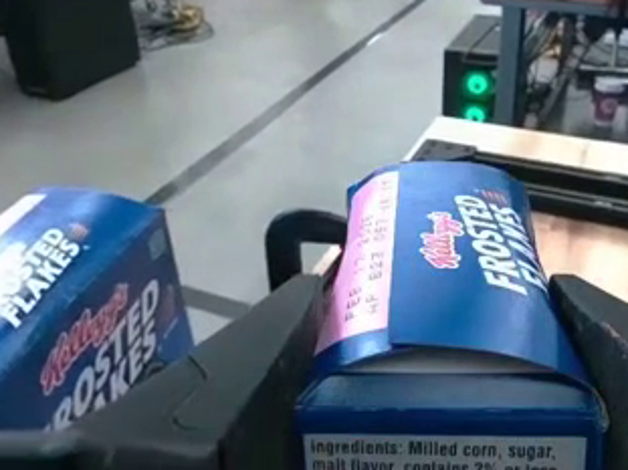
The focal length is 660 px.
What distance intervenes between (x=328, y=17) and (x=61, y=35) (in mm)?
1767

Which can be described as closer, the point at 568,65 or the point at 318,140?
the point at 568,65

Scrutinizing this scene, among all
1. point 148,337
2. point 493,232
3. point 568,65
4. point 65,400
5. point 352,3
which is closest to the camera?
point 493,232

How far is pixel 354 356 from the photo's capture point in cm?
8.6

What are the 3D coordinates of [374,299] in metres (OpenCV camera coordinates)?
(0.009, 0.009, 0.094)

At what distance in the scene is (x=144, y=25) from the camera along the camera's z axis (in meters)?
4.227

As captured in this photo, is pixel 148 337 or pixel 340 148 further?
pixel 340 148

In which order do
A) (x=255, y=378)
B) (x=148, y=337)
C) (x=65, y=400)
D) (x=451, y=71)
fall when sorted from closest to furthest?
(x=255, y=378)
(x=65, y=400)
(x=148, y=337)
(x=451, y=71)

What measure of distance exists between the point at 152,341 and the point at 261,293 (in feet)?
5.955

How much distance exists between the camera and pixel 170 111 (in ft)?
10.466

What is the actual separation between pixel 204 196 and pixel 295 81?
3.908 feet

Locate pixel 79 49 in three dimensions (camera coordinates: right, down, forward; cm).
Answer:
(-118.8, -95.5, 342.7)

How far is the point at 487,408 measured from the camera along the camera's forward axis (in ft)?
0.265

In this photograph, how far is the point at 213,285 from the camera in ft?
6.700

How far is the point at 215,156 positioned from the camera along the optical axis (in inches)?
108.94

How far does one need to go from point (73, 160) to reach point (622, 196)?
2563 millimetres

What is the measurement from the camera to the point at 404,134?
9.314ft

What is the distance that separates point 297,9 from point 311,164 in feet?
7.680

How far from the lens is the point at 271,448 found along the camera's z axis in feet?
0.257

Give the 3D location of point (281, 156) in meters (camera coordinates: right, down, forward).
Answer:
(-0.126, -0.329, 2.728)

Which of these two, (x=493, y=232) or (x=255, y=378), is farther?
(x=493, y=232)

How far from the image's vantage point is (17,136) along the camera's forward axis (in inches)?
120.40

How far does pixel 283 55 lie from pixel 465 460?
3858mm
